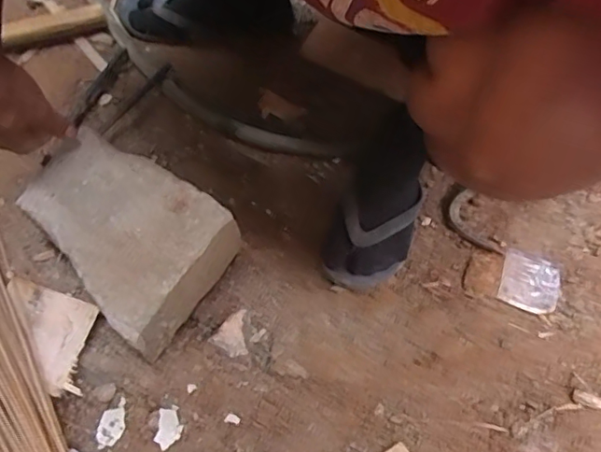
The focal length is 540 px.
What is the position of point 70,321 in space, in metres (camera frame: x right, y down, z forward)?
(-0.260, 0.108, 0.614)

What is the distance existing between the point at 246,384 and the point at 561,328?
0.387 metres

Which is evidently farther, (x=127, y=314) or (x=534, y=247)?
(x=534, y=247)

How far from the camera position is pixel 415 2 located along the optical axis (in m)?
0.301

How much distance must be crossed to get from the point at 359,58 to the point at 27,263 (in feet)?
1.736

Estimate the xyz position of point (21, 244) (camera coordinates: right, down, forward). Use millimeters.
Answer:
(-339, 22, 661)

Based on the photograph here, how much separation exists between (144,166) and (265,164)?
201 mm

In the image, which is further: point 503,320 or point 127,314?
point 503,320

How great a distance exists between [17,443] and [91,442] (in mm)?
87

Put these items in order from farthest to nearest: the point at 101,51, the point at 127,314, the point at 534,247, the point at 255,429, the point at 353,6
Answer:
the point at 101,51 → the point at 534,247 → the point at 255,429 → the point at 127,314 → the point at 353,6

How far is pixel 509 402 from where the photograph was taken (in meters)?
0.619

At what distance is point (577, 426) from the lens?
610 millimetres

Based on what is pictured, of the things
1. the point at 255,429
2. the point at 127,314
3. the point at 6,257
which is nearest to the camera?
the point at 127,314

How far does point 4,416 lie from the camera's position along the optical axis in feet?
1.743

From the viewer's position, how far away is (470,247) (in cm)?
70.1

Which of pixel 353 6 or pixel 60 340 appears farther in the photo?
pixel 60 340

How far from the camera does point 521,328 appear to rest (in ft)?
2.183

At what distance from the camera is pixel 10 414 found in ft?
1.756

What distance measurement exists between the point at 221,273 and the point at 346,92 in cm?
32.9

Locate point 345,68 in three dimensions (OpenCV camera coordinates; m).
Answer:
(0.067, -0.234, 0.808)

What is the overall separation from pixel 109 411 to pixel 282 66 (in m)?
0.574

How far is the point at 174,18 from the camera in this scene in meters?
0.816

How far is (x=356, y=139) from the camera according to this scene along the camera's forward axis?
755mm
